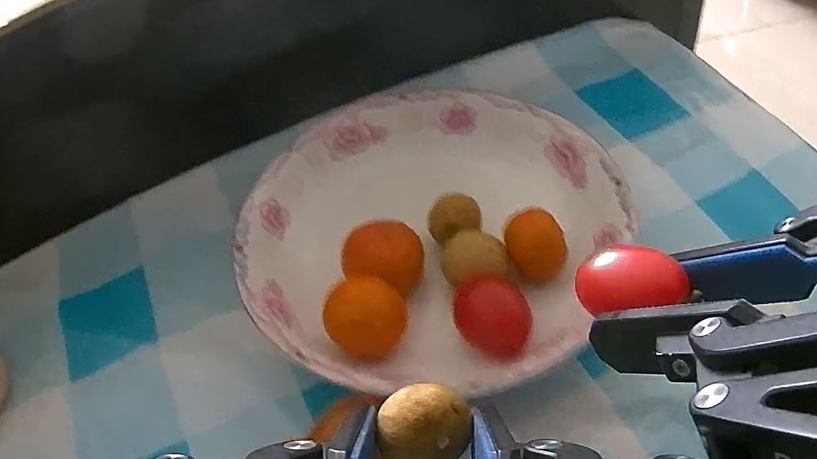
Query: If the photo were flipped upside down, which of the small yellow-brown fruit at x=424, y=420 or the tomato at x=490, y=310 would end up nearer the top edge?
Result: the small yellow-brown fruit
Query: Suppose one were moved onto the camera's line of sight to the other, both keeping their distances. Which of the tomato at x=490, y=310 or the small yellow-brown fruit at x=424, y=420 would do the blocking?
Result: the small yellow-brown fruit
